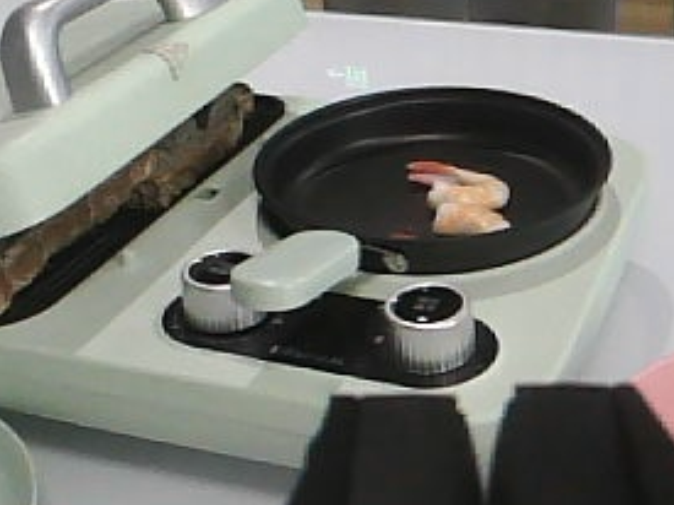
The camera sees the spot at (x=636, y=268) at a depth of 60.0 centimetres.
The small black pan at pixel (x=432, y=172) lies at roughly 57.1 centimetres from the camera.
Given the spot at (x=363, y=118) and the spot at (x=35, y=398), the farther one from the lens is the spot at (x=363, y=118).
Of the spot at (x=346, y=6) and the spot at (x=79, y=136), the one farther from the camera is the spot at (x=346, y=6).
From the look of it, the spot at (x=339, y=371) is 44.0 centimetres from the camera.
In camera coordinates, the spot at (x=547, y=447) has a depth of 10.3 centimetres.
